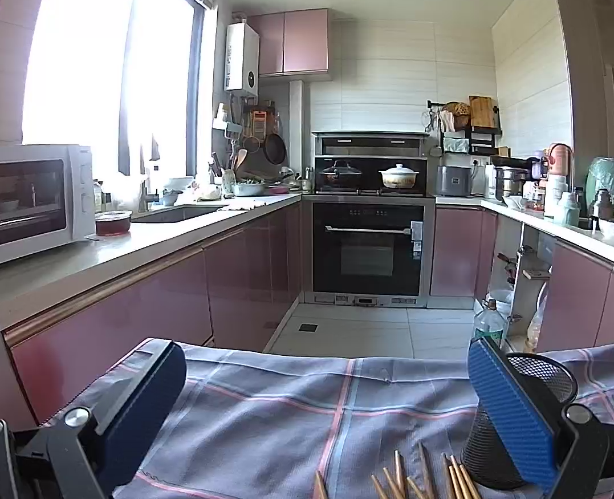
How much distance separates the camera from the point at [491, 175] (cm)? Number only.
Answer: 209.7
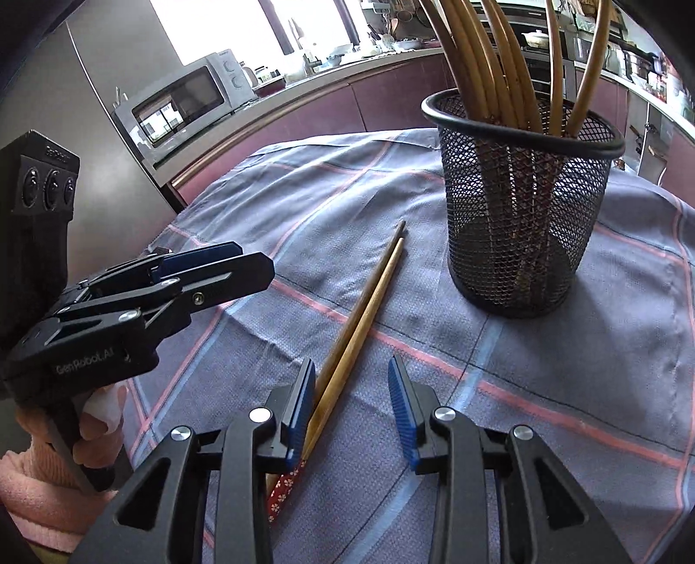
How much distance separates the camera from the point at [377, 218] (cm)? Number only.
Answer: 19.7
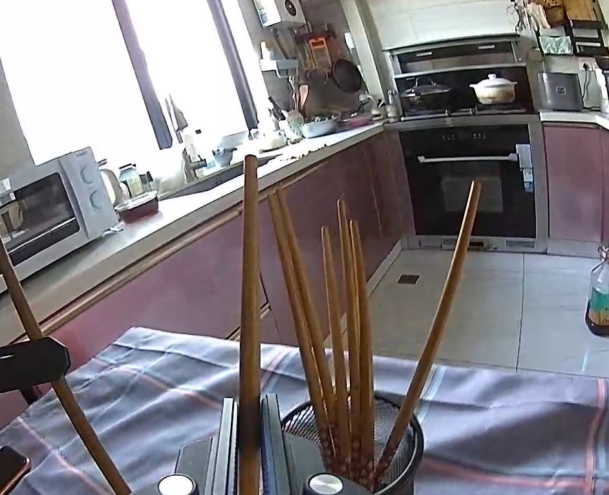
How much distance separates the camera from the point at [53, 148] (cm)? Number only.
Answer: 124.7
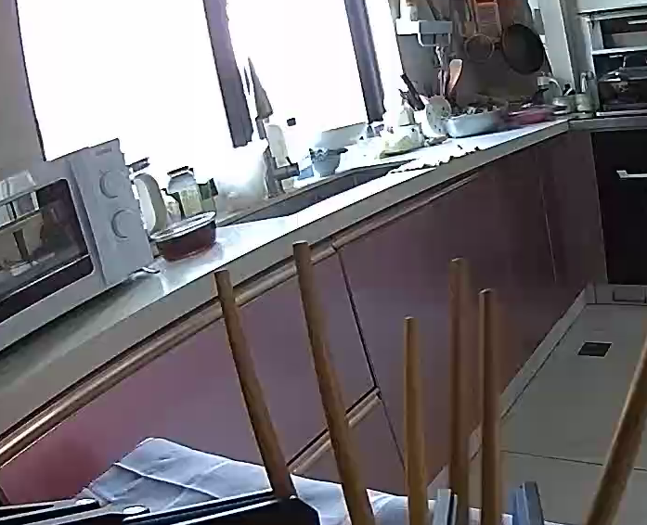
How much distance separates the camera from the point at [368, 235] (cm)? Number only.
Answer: 115.8
